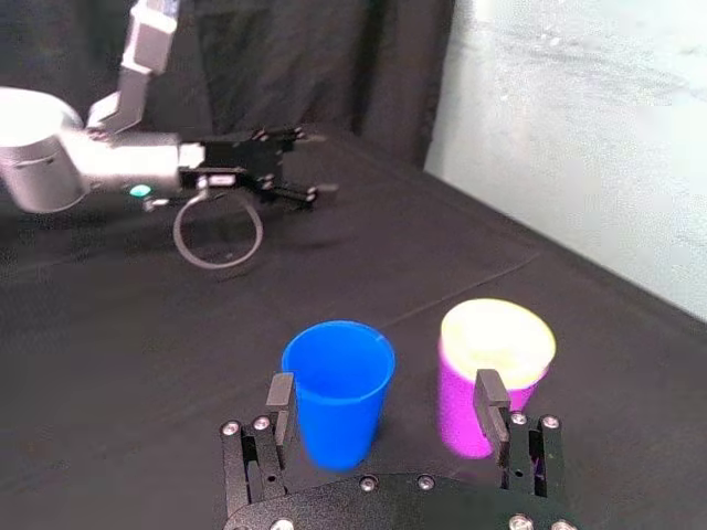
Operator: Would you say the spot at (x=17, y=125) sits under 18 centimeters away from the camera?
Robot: Nope
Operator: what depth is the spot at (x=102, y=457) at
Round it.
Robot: 28 centimeters
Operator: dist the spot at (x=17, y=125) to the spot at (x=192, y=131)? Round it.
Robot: 47 centimeters
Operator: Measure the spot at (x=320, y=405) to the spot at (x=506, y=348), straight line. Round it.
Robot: 11 centimeters
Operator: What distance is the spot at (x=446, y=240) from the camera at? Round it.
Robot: 53 centimeters
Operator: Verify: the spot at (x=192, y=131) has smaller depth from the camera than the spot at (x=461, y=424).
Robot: Nope
